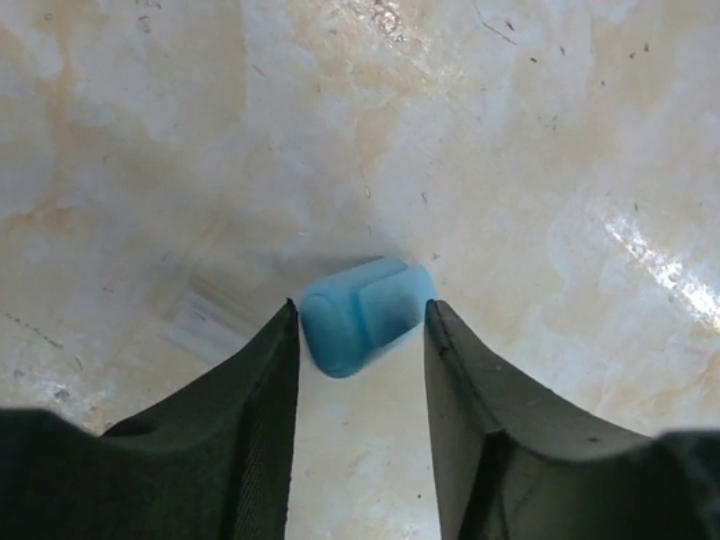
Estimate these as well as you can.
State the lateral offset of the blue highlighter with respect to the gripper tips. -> left by 1 millimetre
